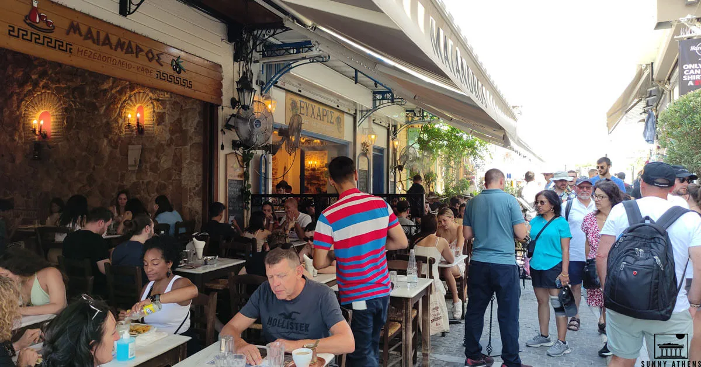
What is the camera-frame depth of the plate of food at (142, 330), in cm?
260.9
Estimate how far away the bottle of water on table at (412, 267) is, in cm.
417.6
